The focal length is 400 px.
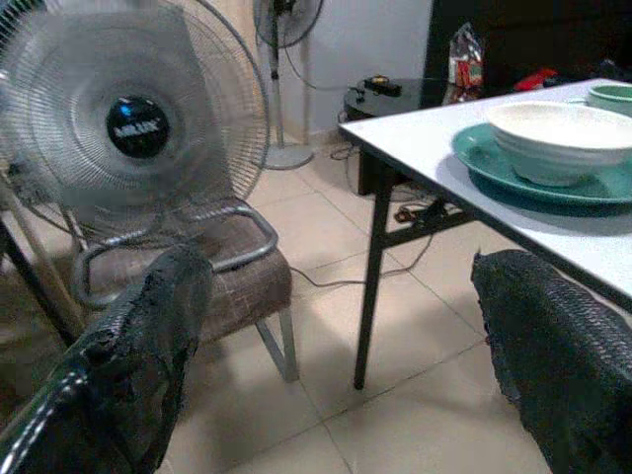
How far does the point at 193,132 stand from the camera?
0.68 metres

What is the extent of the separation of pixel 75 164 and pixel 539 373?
0.72 m

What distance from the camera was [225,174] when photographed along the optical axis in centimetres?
75.2

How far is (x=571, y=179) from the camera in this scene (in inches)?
16.47

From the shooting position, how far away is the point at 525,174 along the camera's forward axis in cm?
44.3

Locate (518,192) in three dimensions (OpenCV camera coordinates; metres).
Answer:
(0.209, -0.042, 0.407)

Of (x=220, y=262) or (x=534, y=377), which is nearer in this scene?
(x=534, y=377)

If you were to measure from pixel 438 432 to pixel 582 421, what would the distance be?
0.96m

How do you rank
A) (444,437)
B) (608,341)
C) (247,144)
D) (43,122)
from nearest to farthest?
(608,341) < (43,122) < (247,144) < (444,437)

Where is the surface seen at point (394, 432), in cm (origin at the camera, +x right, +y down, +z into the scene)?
(18.2, 45.2, 90.8)

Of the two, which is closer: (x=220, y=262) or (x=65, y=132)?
(x=65, y=132)

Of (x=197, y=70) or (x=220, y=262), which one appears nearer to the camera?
(x=197, y=70)

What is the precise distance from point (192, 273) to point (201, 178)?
2.231 ft

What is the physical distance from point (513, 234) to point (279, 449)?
742 mm

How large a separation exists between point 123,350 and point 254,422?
98.5 cm

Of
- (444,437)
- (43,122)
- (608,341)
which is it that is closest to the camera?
(608,341)

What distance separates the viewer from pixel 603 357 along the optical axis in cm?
6.0

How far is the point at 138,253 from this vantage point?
2.749 ft

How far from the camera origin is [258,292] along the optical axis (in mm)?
806

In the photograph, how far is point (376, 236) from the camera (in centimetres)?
74.6

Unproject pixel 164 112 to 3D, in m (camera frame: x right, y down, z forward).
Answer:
(-0.244, -0.197, 0.649)

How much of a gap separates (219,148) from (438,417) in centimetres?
77.0

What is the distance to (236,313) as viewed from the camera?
80.2 centimetres
